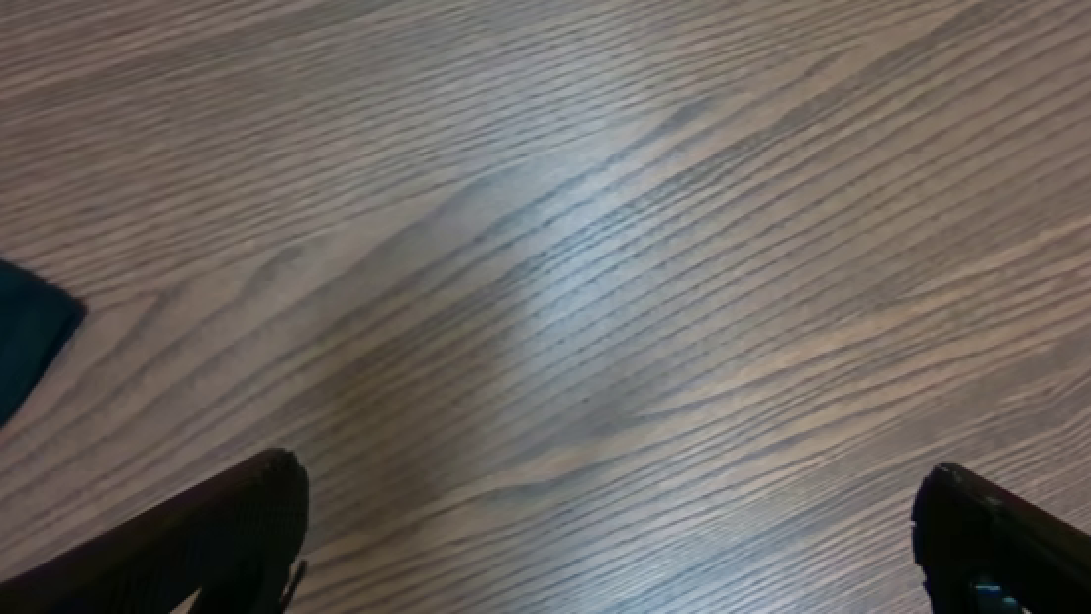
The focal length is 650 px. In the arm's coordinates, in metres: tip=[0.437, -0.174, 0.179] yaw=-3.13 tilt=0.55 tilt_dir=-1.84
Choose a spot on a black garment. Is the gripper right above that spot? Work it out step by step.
Black garment: pixel (30, 313)
Going straight down, the gripper lands at: (541, 365)
Error right in the image ≈ -0.194 m
Error up in the image ≈ 0.020 m
Image right, in the arm's axes = (cos(yaw), sin(yaw)) = (cos(-3.13), sin(-3.13)) = (-1.000, -0.012)
Image up, in the arm's axes = (-sin(yaw), cos(yaw)) = (0.012, -1.000)
Move = error right * image right + error up * image up = -0.194 * (-1.000, -0.012) + 0.020 * (0.012, -1.000) = (0.194, -0.018) m
Goal = tip + move = (0.437, -0.174) + (0.194, -0.018) = (0.631, -0.192) m
Distance to move = sqrt(0.194^2 + (-0.018)^2) = 0.195 m
Lined up (within 0.02 m)? 0.195 >= 0.02, so no
